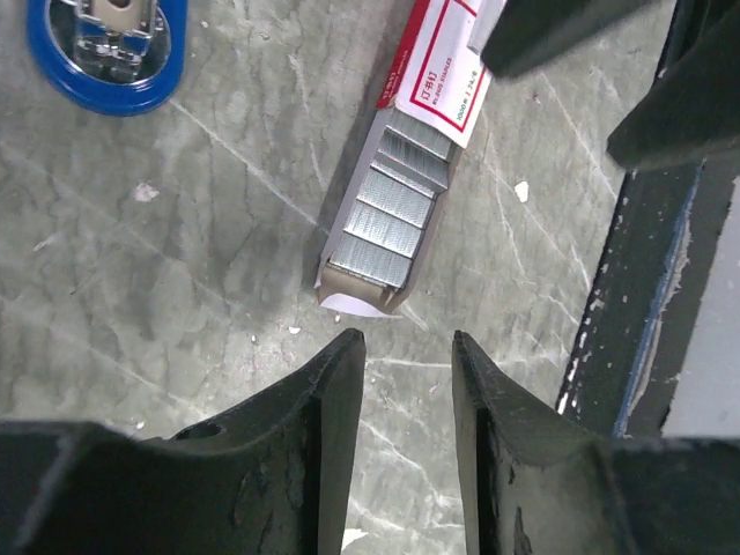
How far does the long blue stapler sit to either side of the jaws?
8 centimeters to the left.
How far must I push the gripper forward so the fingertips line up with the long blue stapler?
About 5 centimeters.
